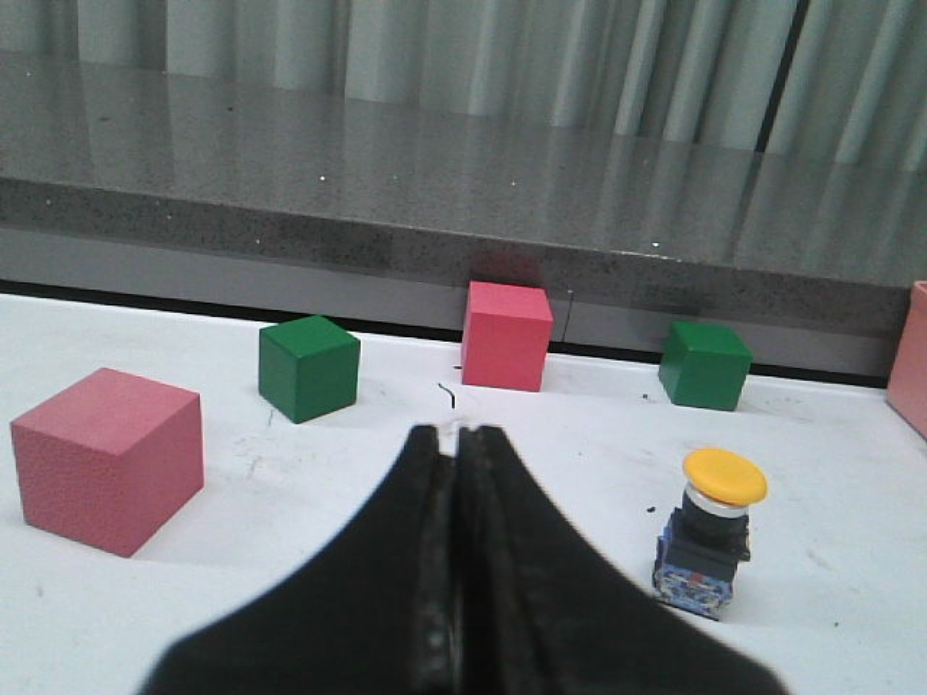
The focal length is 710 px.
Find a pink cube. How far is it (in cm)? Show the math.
Location: (110, 449)
Opposite edges: (12, 432), (200, 486)
Size in pixels = √((200 − 12)² + (486 − 432)²) = 196 px
True size ≈ 9.4 cm
Depth = focal length × true size / size in pixels = 710 × 9.4 / 196 = 34.1 cm
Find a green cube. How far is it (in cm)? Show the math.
Location: (307, 355)
Opposite edges: (309, 317), (309, 419)
Size in pixels = 419 − 317 = 102 px
True size ≈ 6.8 cm
Depth = focal length × true size / size in pixels = 710 × 6.8 / 102 = 47.3 cm
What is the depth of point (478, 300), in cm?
52.4
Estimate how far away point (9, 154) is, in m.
0.589
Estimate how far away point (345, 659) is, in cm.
5.7
